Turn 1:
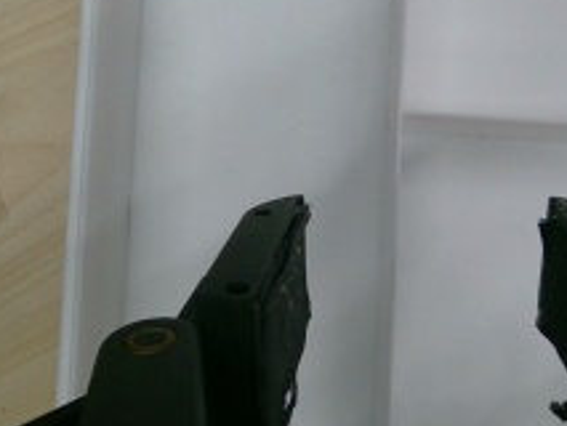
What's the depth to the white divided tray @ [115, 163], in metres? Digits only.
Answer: 0.166
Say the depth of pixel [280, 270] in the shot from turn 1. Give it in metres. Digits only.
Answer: 0.086
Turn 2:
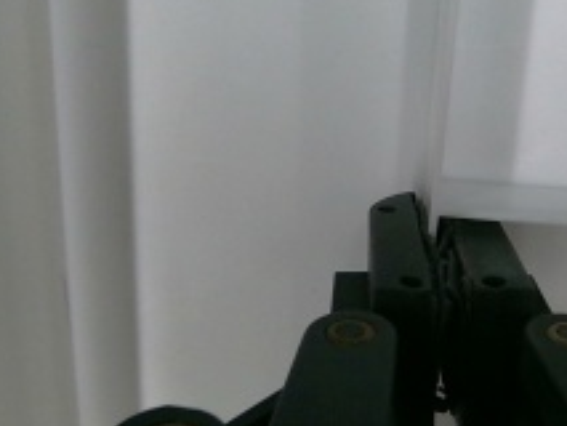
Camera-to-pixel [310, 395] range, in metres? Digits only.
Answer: 0.060
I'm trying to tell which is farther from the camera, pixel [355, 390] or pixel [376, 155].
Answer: pixel [376, 155]
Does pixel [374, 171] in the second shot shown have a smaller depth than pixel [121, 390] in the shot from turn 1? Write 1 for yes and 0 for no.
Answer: 0
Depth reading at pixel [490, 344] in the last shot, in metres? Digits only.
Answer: 0.074
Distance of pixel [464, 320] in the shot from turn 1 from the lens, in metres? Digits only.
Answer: 0.164
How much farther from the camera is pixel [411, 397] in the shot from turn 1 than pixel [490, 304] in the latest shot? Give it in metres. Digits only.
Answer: 0.091
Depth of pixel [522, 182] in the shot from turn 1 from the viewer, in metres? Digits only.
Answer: 0.164
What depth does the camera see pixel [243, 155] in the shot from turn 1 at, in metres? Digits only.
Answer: 0.173
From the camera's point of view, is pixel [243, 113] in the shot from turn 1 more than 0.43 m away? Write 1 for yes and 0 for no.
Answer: 0
